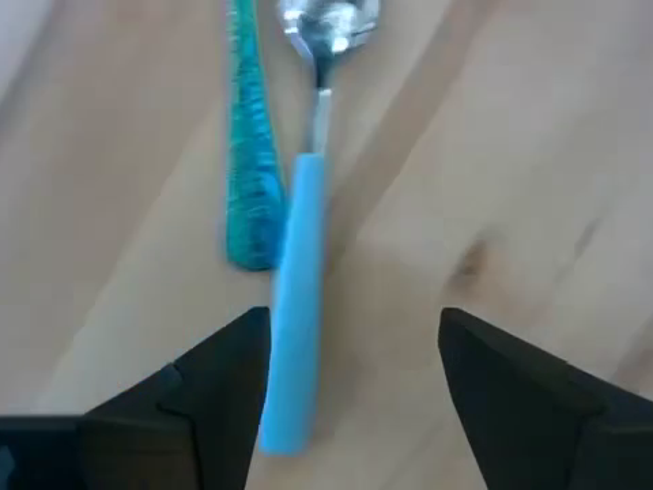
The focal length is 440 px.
I'd like the distance from the camera to the light blue handle at 302,272. In cm, please.
Roughly 13.0 centimeters.
I'd like the distance from the camera to the textured teal handle at 250,177. In cm, please.
Roughly 12.9 centimeters.
I'd like the distance from the camera to the spot at 618,196. In cm, please.
Roughly 14.1 centimeters.
